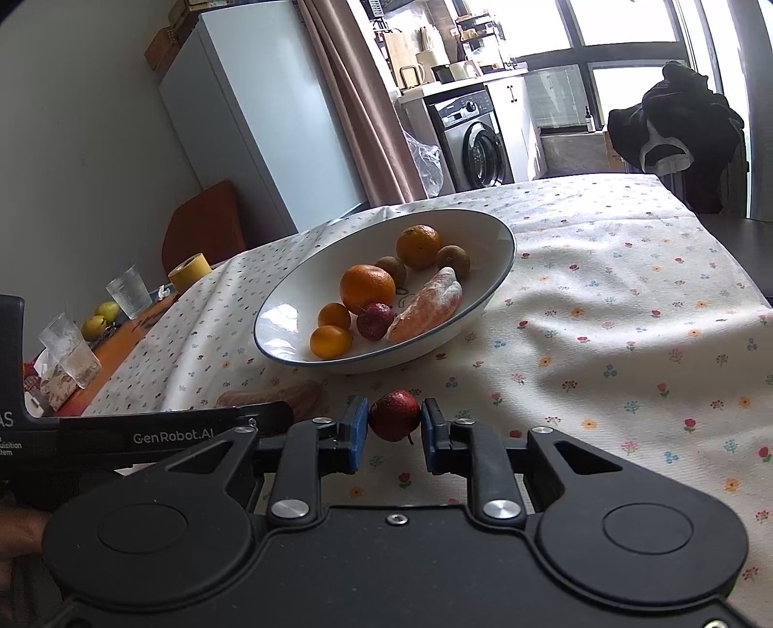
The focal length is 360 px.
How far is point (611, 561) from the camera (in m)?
0.038
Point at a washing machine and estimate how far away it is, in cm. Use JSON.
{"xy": [465, 123], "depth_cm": 158.2}
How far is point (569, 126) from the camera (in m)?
2.222
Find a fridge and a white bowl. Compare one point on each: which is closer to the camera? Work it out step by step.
Fridge: at (245, 94), depth ≈ 84.5 cm
White bowl: at (285, 321), depth ≈ 28.1 cm
Comparison: 28.1 < 84.5
Closer to the camera: white bowl
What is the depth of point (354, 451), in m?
0.092
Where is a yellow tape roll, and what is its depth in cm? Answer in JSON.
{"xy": [194, 266], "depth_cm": 56.6}
